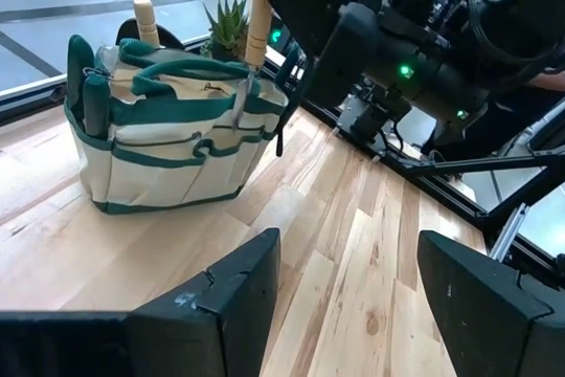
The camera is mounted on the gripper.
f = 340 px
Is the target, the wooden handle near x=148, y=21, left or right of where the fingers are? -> left
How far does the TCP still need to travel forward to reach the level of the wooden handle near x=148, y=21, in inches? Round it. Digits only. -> 10
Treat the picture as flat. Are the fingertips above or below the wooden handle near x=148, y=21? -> below
